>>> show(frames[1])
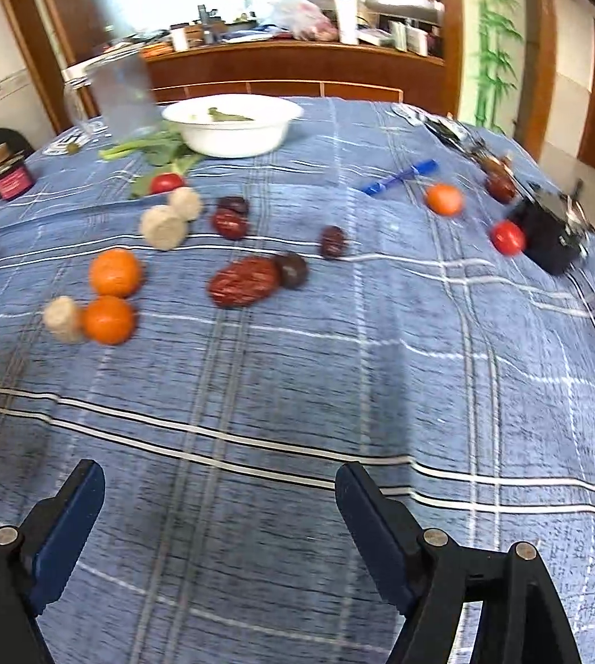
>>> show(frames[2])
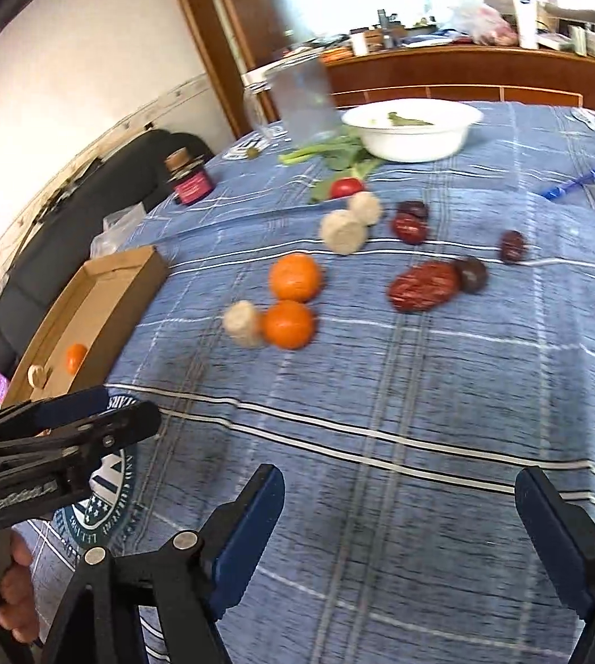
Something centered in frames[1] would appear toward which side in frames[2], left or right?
Right
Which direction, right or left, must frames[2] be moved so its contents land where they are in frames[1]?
Left
